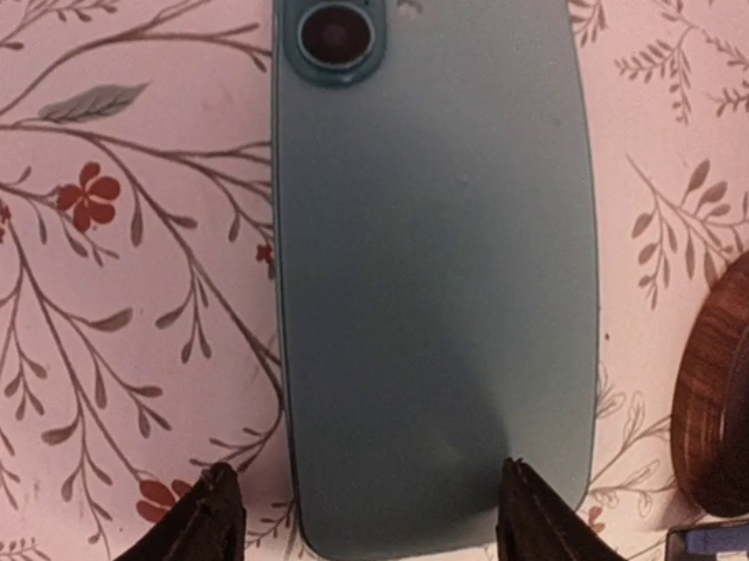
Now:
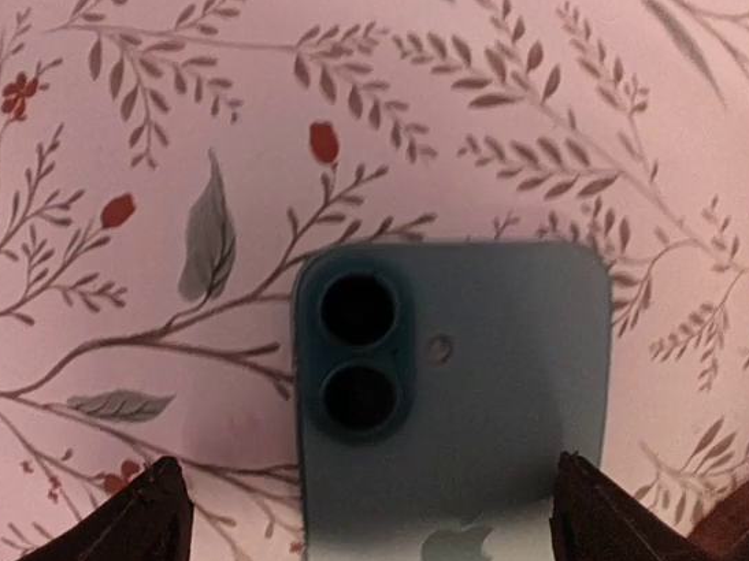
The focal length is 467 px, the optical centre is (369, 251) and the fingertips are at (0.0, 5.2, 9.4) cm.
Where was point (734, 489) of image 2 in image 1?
[741, 251]
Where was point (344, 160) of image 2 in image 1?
out of view
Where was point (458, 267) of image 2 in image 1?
out of view
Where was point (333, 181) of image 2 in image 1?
out of view
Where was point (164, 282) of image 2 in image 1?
out of view
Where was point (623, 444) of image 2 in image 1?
[610, 150]
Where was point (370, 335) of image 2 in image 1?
out of view
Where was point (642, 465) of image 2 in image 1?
[637, 184]
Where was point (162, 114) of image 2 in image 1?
out of view
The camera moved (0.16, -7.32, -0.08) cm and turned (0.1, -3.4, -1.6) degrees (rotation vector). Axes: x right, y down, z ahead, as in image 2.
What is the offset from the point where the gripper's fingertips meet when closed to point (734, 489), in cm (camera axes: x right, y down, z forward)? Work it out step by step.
In image 1: (741, 251)
Lens distortion: too large to triangulate
Depth ≈ 10.6 cm
Right of the camera ≈ 11.9 cm
Down from the camera ≈ 7.7 cm
From the fingertips = (right, down, depth) − fingertips = (11.9, 7.7, 10.6) − (0.0, 5.2, 9.4) = (11.9, 2.5, 1.2) cm
Between the fingers? no
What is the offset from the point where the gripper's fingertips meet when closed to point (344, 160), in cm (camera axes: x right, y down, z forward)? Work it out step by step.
In image 1: out of view, so can't triangulate
Depth ≈ 10.0 cm
Right of the camera = (x − centre x) × depth ÷ focal length = (344 − 369) × 10.0 ÷ 467 = -0.5 cm
Down from the camera = (y − centre y) × depth ÷ focal length = (160 − 251) × 10.0 ÷ 467 = -1.9 cm
From the fingertips = (right, down, depth) − fingertips = (-0.5, -1.9, 10.0) − (0.0, 5.2, 9.4) = (-0.5, -7.1, 0.6) cm
Between the fingers? no
